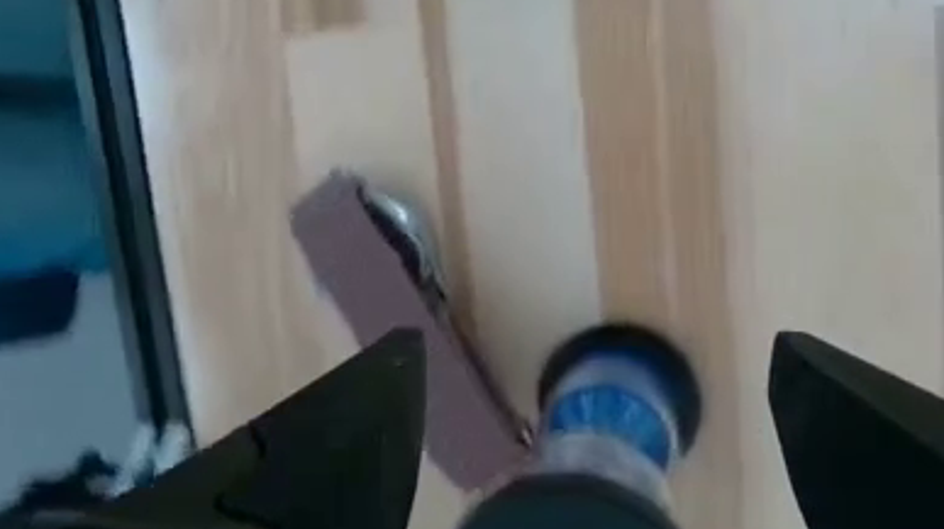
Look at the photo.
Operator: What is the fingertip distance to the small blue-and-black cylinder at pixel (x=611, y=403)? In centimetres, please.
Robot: 8.2 cm
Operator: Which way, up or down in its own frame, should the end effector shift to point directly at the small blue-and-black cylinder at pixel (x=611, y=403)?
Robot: down
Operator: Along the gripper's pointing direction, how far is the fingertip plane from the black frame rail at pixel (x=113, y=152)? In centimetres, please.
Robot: 15.1 cm
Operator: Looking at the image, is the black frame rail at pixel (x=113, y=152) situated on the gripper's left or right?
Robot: left
